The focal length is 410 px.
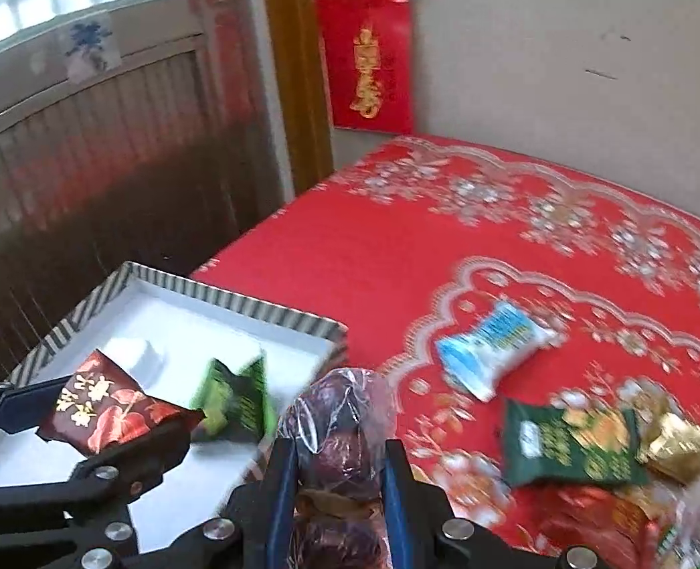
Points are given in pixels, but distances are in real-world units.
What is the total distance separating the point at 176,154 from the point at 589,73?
59.3 centimetres

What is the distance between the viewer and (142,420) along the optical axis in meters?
0.13

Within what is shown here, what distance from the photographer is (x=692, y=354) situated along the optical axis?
255 mm

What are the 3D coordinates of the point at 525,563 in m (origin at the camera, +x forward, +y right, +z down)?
(0.061, 0.035, 0.053)

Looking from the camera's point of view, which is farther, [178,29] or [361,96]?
[361,96]

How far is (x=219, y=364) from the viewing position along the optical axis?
0.25m

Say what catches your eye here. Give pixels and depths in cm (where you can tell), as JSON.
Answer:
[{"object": "gold packet", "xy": [696, 447]}, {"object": "box", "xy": [235, 306], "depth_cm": 28.7}, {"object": "dark green packet", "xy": [569, 444], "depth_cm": 19.1}, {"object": "blue-white packet", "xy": [496, 347], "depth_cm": 25.0}, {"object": "red patterned tablecloth", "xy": [576, 206], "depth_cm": 43.9}, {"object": "red packet", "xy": [596, 514], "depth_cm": 15.7}]

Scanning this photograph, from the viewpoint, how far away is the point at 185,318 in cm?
31.8

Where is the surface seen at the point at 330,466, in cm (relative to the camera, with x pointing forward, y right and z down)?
(9.5, -0.5, 4.5)

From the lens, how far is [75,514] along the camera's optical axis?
0.08 meters

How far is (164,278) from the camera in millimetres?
315

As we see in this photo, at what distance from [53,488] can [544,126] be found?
2.127 ft

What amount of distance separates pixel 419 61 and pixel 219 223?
1.367 feet

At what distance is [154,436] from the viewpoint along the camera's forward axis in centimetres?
12.8

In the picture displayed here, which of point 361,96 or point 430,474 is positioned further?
point 361,96

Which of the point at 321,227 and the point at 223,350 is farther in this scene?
the point at 321,227

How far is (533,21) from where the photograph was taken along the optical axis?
0.45 m

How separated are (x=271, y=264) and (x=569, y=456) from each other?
29.0cm
